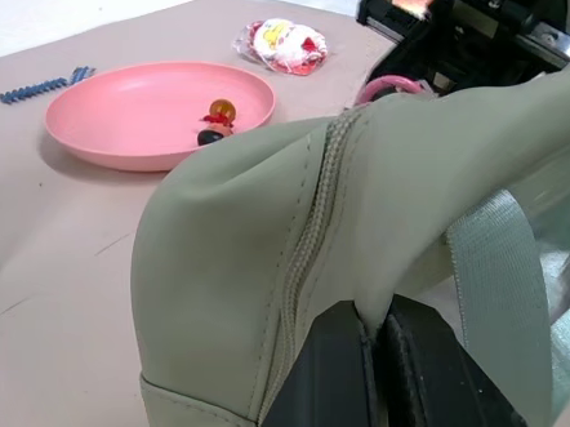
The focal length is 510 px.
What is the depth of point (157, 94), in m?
0.485
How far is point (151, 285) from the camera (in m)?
0.134
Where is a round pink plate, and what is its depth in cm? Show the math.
Location: (132, 119)
Opposite edges: (49, 132), (275, 100)
Apparent size = √((275 - 49)² + (132 - 100)²) = 228 px
Actual size ≈ 19.0 cm
Distance from the camera = focal length × actual size / apparent size = 510 × 19.0 / 228 = 42.5 cm
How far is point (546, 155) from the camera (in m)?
0.108
